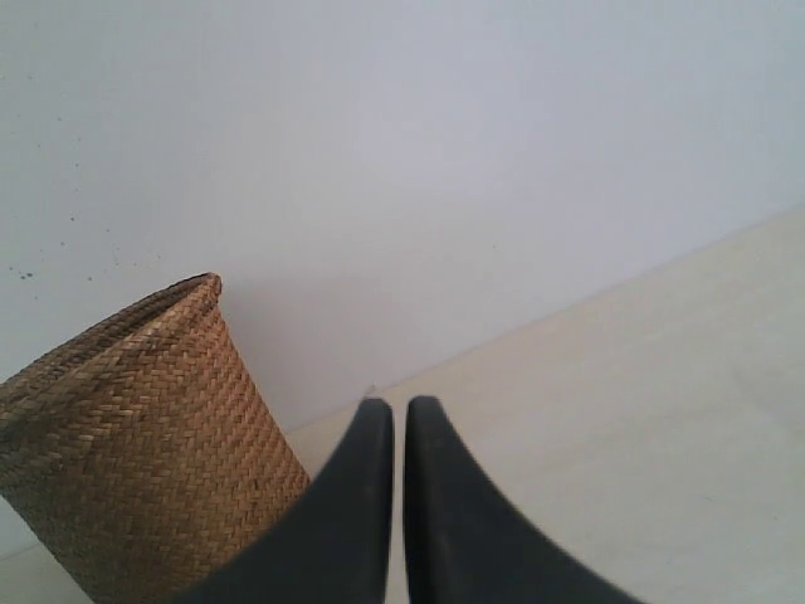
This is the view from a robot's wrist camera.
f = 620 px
| axial distance tip to the basket @ (140,441) | 30.3 centimeters. |
